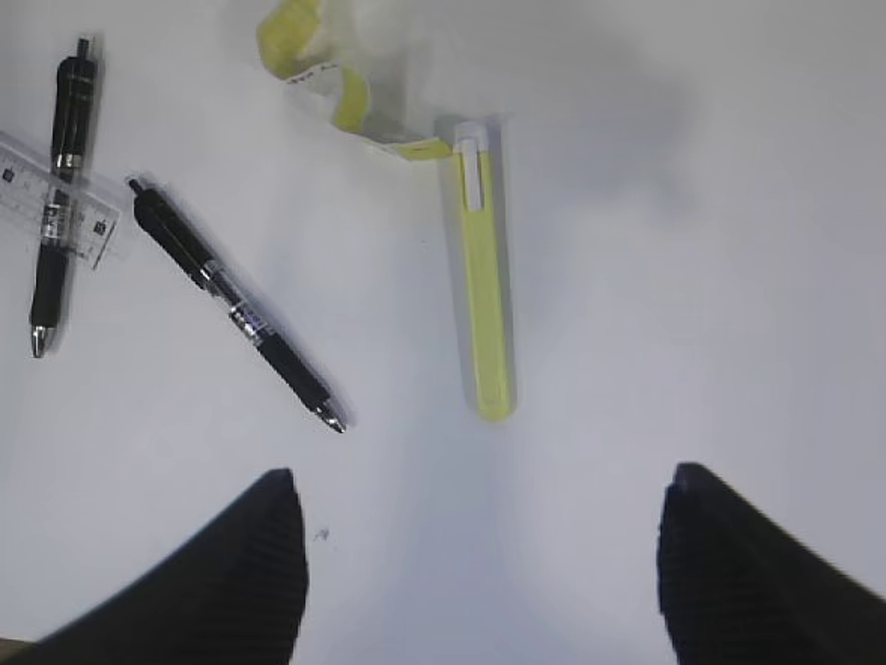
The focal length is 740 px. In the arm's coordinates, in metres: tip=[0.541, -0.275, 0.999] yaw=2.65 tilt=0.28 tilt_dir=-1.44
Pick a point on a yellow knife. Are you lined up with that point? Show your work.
Yellow knife: at (483, 286)
Going straight down, the gripper lands at: (547, 299)
Error right in the image ~ -0.026 m
Error up in the image ~ 0.006 m
Image right, in the arm's axes = (cos(yaw), sin(yaw)) = (cos(2.65), sin(2.65)) = (-0.882, 0.472)
Image up, in the arm's axes = (-sin(yaw), cos(yaw)) = (-0.472, -0.882)
Move = error right * image right + error up * image up = -0.026 * (-0.882, 0.472) + 0.006 * (-0.472, -0.882) = (0.020, -0.018) m
New position = tip + move = (0.541, -0.275) + (0.020, -0.018) = (0.561, -0.293) m
Length of the move = sqrt(0.020**2 + (-0.018)**2) = 0.027 m
Lined up (within 0.02 m)? 0.027 >= 0.02, so no
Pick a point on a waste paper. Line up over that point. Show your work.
Waste paper: at (325, 68)
Going straight down, the gripper lands at: (547, 299)
Error right in the image ~ -0.095 m
Error up in the image ~ 0.097 m
Image right, in the arm's axes = (cos(yaw), sin(yaw)) = (cos(2.65), sin(2.65)) = (-0.882, 0.472)
Image up, in the arm's axes = (-sin(yaw), cos(yaw)) = (-0.472, -0.882)
Move = error right * image right + error up * image up = -0.095 * (-0.882, 0.472) + 0.097 * (-0.472, -0.882) = (0.038, -0.130) m
New position = tip + move = (0.541, -0.275) + (0.038, -0.130) = (0.579, -0.405) m
Length of the move = sqrt(0.038**2 + (-0.130)**2) = 0.135 m
Lined up before the move (within 0.02 m)? 0.135 >= 0.02, so no
